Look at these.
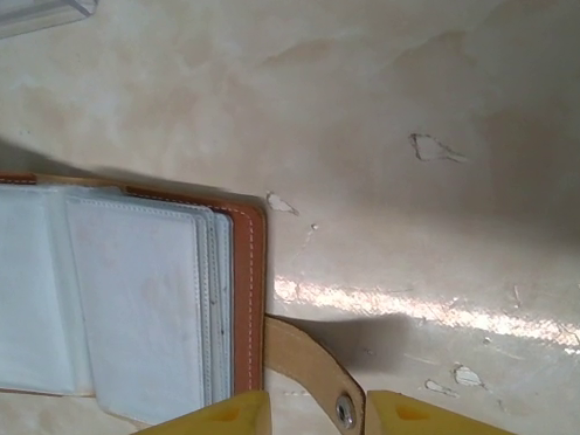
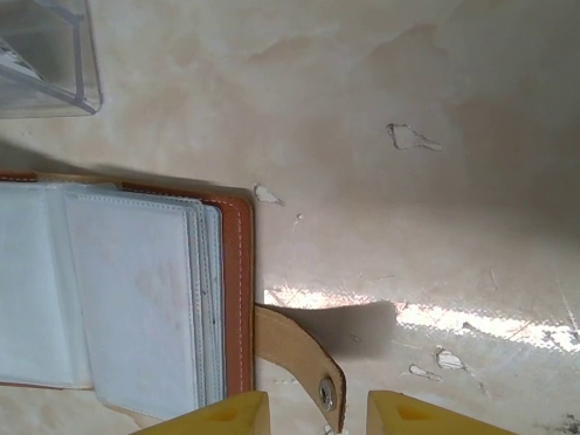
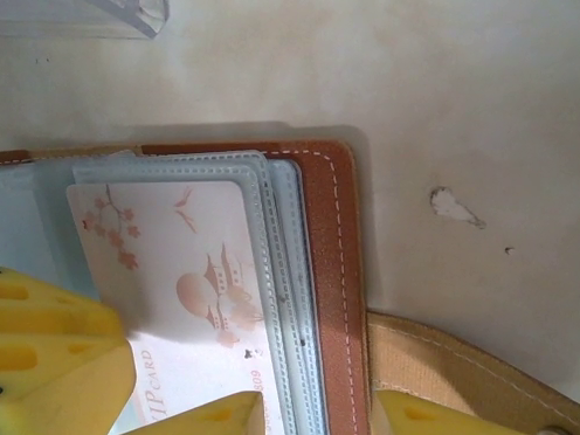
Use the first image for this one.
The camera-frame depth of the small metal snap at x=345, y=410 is 0.143m.
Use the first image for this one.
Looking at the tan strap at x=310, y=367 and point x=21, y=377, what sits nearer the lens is the tan strap at x=310, y=367.
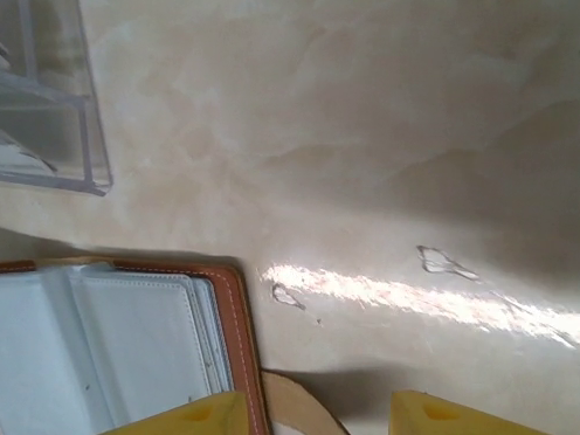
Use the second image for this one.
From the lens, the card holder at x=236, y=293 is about 0.170m away.
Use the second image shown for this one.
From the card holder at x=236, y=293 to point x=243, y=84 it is 0.073m.
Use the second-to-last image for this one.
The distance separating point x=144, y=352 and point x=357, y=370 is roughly 0.063m.
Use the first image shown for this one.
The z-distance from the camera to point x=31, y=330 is 0.200m.
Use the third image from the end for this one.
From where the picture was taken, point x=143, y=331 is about 0.185m away.
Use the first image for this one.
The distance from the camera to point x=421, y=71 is 0.125m.
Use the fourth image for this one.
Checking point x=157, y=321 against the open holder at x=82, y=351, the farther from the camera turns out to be the open holder at x=82, y=351.
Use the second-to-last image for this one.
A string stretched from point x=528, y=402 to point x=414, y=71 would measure 0.071m.
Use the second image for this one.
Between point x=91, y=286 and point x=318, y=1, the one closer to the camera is point x=318, y=1.
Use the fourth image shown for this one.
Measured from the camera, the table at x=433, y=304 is 0.127m away.
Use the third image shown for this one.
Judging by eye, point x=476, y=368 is 0.095m from the camera.
